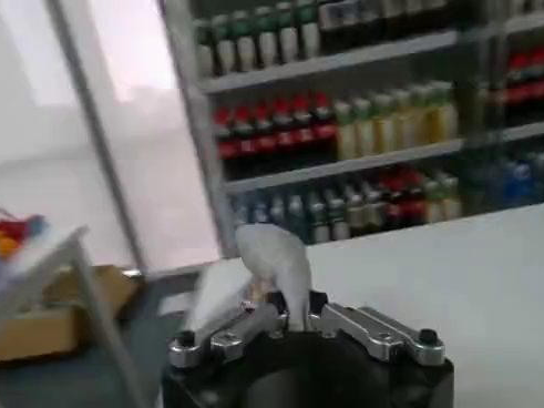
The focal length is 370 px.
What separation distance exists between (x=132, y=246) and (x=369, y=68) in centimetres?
156.8

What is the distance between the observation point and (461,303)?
411 mm

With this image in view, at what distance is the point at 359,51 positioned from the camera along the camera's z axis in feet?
3.997

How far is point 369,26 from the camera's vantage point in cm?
124.5

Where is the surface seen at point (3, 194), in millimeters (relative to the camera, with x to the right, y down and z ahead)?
(-1496, -52, 2029)

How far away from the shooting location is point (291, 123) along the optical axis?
130.2 centimetres

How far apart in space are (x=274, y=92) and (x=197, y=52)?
420mm

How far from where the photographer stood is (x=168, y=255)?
2.160m

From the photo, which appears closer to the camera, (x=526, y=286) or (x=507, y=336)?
(x=507, y=336)

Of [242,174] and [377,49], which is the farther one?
[242,174]

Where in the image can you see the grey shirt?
(270,257)

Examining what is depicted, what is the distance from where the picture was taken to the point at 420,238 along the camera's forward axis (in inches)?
22.28

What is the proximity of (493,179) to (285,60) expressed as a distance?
0.819m

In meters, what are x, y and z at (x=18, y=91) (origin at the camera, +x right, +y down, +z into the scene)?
(-1.285, -0.569, 1.848)

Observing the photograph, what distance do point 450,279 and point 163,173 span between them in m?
1.757

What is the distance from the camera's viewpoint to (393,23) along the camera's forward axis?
4.079 ft

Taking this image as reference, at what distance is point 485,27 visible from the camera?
3.558ft

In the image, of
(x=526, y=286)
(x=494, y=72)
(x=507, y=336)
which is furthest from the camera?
(x=494, y=72)
